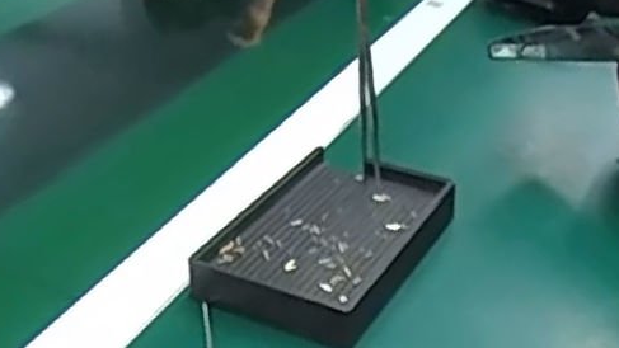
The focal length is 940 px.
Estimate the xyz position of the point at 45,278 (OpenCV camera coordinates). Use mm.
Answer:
(-561, 223, 2023)

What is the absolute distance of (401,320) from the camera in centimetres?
45.1

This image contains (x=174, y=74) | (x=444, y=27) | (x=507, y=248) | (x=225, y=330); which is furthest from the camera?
(x=174, y=74)

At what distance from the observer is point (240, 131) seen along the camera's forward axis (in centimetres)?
202.7

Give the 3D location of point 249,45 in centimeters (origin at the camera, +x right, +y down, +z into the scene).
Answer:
(-12.1, -26.3, 192.5)

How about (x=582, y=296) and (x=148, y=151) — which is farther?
(x=148, y=151)

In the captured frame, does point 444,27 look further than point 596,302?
Yes

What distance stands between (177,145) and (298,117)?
145.9 cm

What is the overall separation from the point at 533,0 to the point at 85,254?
1.488 metres

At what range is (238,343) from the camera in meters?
0.440

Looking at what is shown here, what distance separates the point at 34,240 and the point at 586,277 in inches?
67.28

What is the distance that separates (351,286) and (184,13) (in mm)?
1498

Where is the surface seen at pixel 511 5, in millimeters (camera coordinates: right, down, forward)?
(176, -147, 814)

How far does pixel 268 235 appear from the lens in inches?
19.41

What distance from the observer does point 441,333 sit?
1.475 ft

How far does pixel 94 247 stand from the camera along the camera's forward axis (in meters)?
2.075

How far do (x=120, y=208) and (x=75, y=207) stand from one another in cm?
9.4

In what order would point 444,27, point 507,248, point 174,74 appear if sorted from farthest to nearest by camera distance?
1. point 174,74
2. point 444,27
3. point 507,248

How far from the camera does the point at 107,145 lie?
2.130m

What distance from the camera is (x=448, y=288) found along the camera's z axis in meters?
0.477

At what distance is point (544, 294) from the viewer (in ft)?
1.580

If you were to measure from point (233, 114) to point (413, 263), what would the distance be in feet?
5.078

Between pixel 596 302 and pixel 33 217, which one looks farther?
pixel 33 217
